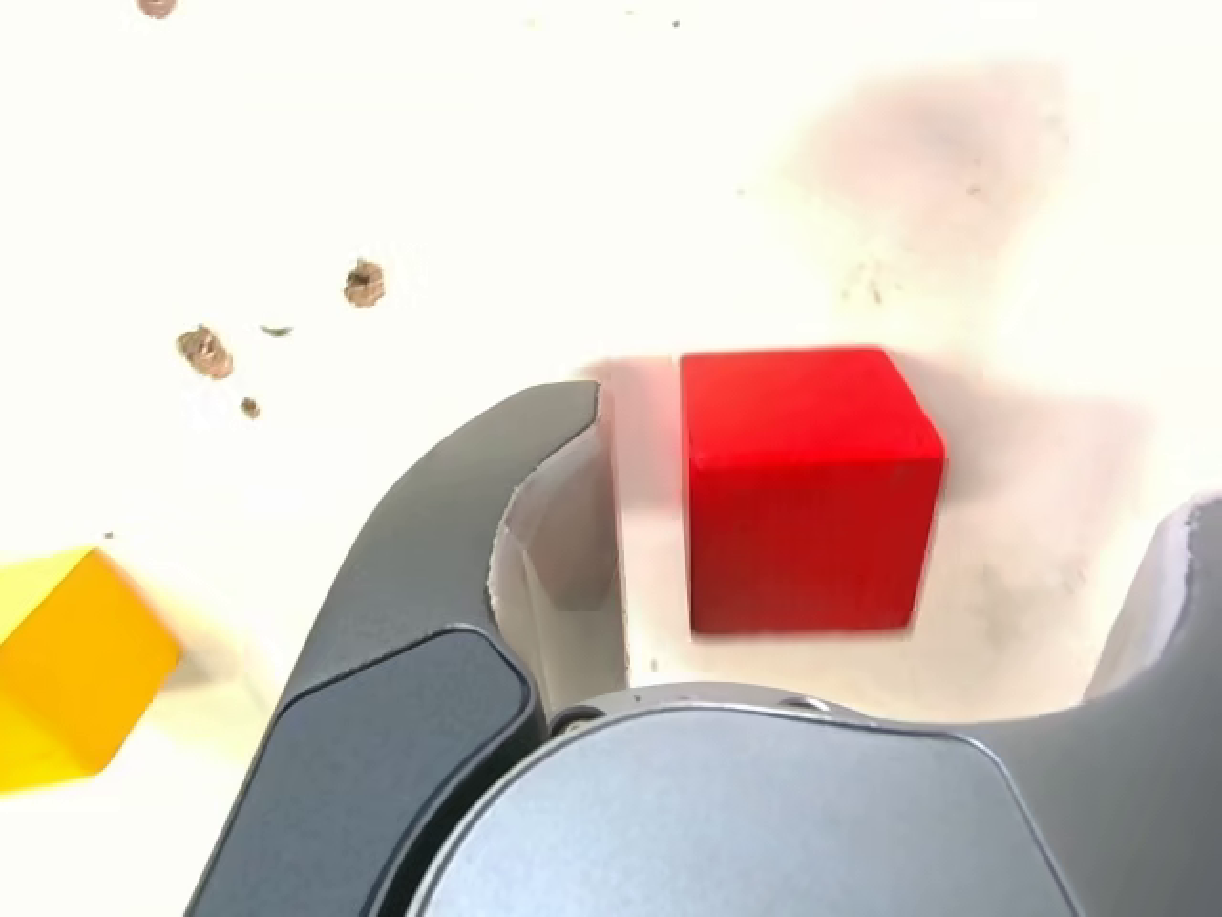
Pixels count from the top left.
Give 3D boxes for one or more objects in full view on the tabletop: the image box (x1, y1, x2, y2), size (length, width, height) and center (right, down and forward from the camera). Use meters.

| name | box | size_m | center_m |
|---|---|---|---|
| red cube | [680, 348, 945, 634] | [0.039, 0.035, 0.045] | [0.032, 0.002, 0.139] |

